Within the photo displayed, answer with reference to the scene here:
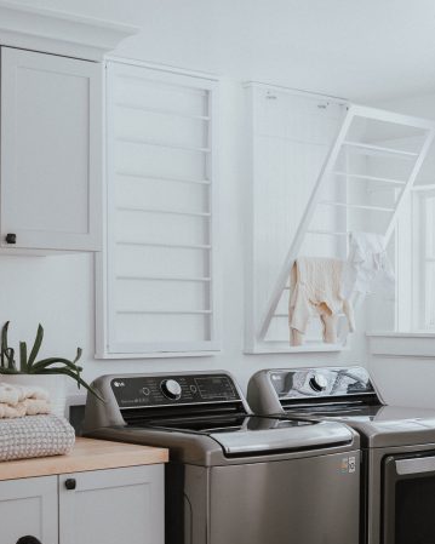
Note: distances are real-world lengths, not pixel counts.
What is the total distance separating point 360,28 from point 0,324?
1.59 metres

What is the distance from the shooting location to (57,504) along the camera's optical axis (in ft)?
9.38

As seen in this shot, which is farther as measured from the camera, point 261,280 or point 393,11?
point 261,280

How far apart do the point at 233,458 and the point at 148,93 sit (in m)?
1.61

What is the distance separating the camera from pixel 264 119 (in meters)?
4.44

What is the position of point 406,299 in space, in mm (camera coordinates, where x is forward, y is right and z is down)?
(4853, 870, 133)

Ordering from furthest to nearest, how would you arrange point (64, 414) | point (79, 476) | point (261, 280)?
1. point (261, 280)
2. point (64, 414)
3. point (79, 476)

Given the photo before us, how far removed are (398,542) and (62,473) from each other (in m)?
1.33

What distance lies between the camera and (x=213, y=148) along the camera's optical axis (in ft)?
14.0

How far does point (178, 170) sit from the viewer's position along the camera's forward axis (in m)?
4.16

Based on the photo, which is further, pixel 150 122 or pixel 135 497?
pixel 150 122

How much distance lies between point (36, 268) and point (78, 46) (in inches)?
30.5

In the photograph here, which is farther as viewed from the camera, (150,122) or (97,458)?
(150,122)

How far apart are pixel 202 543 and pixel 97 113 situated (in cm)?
142

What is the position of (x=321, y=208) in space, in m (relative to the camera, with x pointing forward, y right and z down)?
(4.66, 0.46, -0.27)

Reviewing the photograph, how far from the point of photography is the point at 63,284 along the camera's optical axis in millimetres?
3725

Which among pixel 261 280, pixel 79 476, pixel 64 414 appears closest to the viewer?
pixel 79 476

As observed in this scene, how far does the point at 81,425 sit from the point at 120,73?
134cm

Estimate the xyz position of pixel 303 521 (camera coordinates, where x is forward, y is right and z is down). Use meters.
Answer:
(3.28, 0.27, 0.80)

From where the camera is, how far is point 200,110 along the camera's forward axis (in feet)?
14.0

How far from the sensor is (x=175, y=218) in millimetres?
4135

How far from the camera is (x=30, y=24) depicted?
323 centimetres

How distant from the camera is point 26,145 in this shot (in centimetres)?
324
